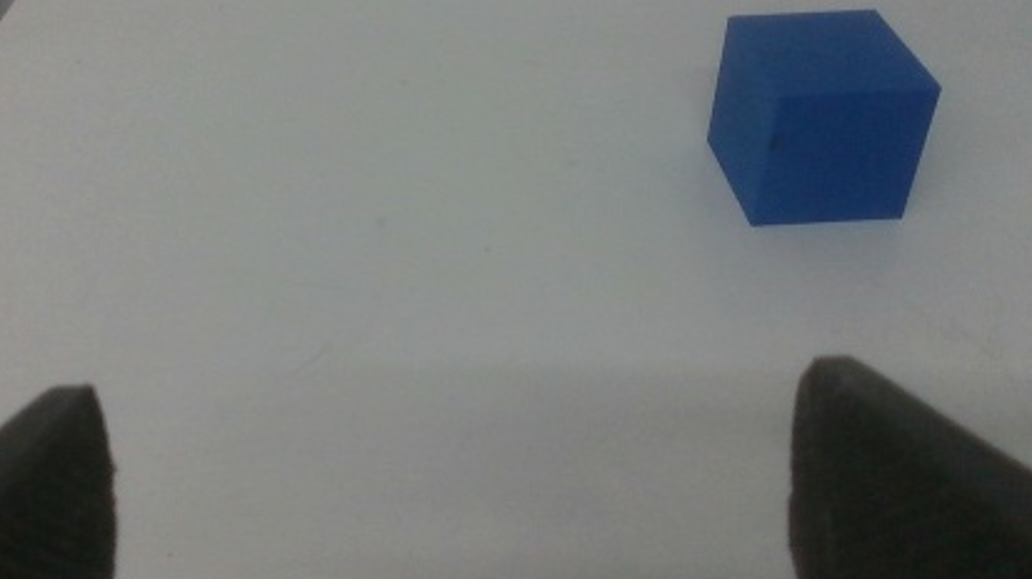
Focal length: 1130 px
Is there more horizontal room between the small matte deep blue cube near (828, 91) and the left edge of the photo than between it and the right edge?

yes

For the small matte deep blue cube near (828, 91) to be kept by the crop, which half of the frame should be trimmed off, left or right?

left

